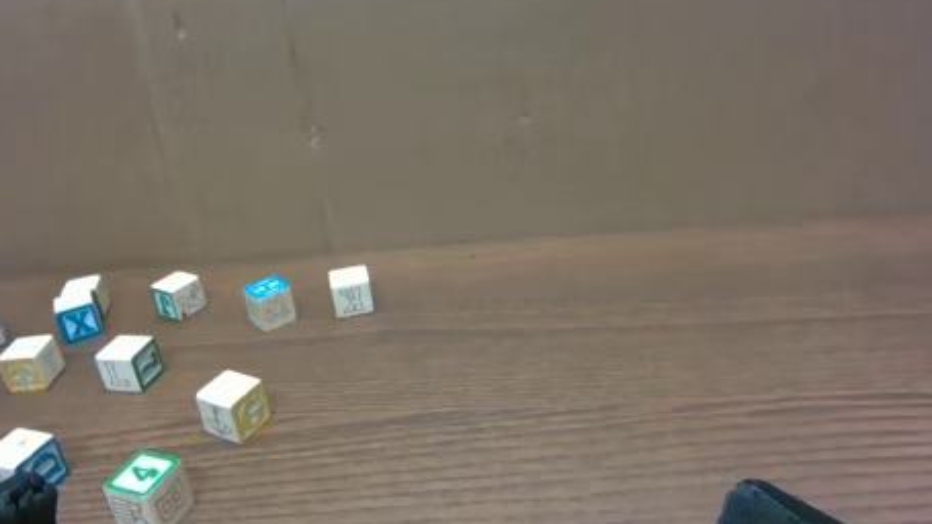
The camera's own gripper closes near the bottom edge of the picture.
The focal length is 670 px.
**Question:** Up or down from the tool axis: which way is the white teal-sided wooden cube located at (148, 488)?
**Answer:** Down.

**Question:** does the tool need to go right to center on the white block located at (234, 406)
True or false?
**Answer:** False.

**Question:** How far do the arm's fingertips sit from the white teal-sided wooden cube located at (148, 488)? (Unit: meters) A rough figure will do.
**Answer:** 0.28 meters.

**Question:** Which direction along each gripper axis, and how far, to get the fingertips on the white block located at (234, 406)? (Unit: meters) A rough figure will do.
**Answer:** 0.10 meters left / 0.17 meters down / 0.25 meters forward.

